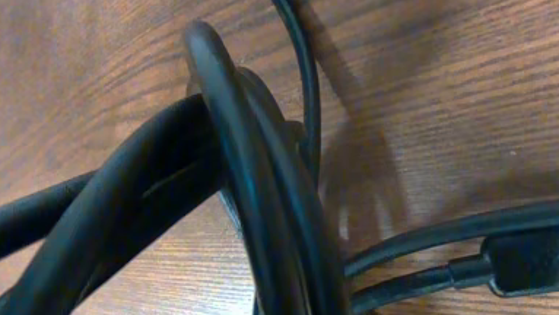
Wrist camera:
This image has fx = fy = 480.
Compute the depth of the spot at (x=189, y=22) in camera coordinates.
A. 13.5 in
B. 8.3 in
B.
What is the distance between the spot at (x=308, y=13) and the spot at (x=340, y=242), measured point to point?
A. 5.8 in
B. 1.6 in
C. 0.8 in
D. 3.1 in
D.
Depth reading at the spot at (x=340, y=242)?
A. 1.9 in
B. 3.5 in
C. 6.3 in
C.
